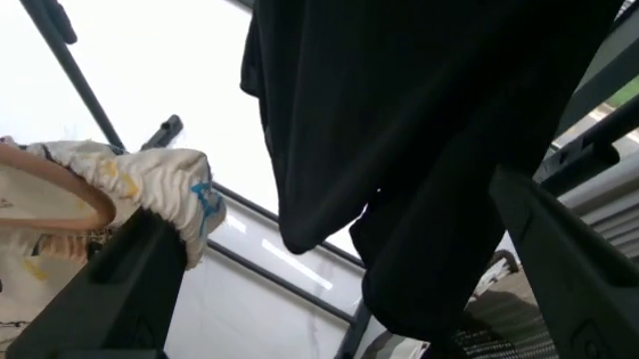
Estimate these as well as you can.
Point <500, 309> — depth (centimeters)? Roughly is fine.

78 centimeters from the camera.

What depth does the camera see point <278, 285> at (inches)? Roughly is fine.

I'd estimate 40 inches.

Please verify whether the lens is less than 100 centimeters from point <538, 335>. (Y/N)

Y

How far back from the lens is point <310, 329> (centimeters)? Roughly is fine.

The depth is 99 centimeters.

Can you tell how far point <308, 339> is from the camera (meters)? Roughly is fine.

Approximately 0.98 meters.

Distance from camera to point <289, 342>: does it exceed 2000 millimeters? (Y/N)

N

